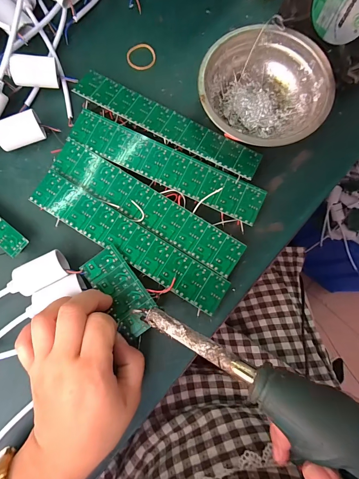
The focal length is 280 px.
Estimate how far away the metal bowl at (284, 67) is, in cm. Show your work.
Edge pixels: (197, 85), (335, 85)
True size ≈ 14.4 cm
Size in pixels = 335 - 197 = 138 px
Depth = focal length * true size / size in pixels = 280 * 14.4 / 138 = 29.2 cm
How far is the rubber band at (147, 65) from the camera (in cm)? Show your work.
Edge pixels: (126, 57), (156, 57)
True size ≈ 3.5 cm
Size in pixels = 156 - 126 = 30 px
Depth = focal length * true size / size in pixels = 280 * 3.5 / 30 = 32.7 cm
